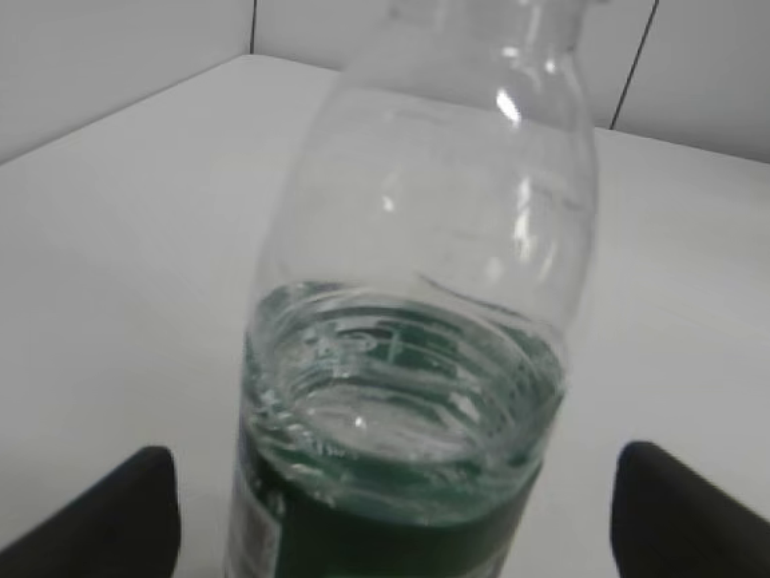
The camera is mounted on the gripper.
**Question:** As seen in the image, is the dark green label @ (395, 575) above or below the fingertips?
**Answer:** below

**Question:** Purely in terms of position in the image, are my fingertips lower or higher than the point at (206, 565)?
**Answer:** higher

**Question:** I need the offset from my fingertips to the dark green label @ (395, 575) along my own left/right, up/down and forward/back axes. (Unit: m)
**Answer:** 0.000m to the left / 0.005m down / 0.014m back

